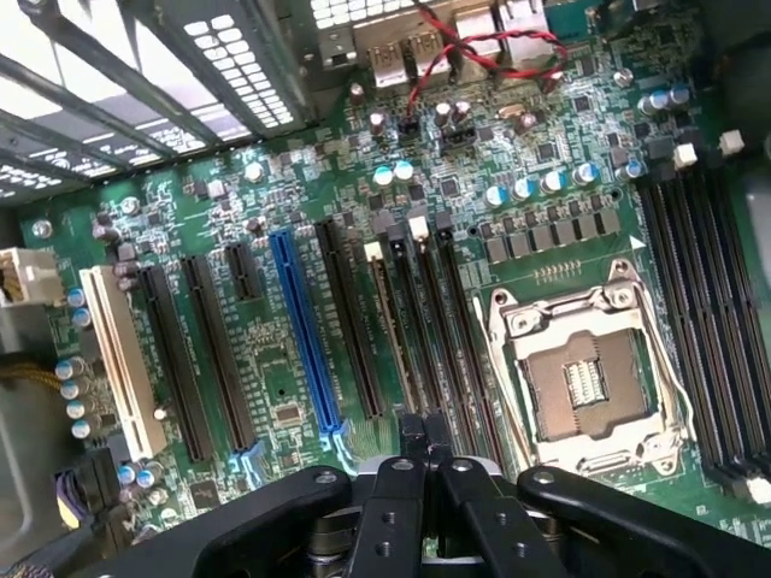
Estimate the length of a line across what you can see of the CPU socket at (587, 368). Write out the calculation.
True span: about 8.3 cm
Opposite edges: (567, 294), (614, 469)
Span in pixels = sqrt((614 - 567)^2 + (469 - 294)^2) = 181 px
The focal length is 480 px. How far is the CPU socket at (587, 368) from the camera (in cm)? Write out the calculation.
Depth = focal length * true span / span in pixels = 480 * 8.3 / 181 = 22.0 cm
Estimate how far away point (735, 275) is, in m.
0.208
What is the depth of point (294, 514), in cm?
9.2
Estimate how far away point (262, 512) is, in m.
0.088
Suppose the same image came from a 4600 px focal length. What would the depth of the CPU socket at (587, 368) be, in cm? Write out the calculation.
Depth = focal length * true span / span in pixels = 4600 * 8.3 / 181 = 210.9 cm
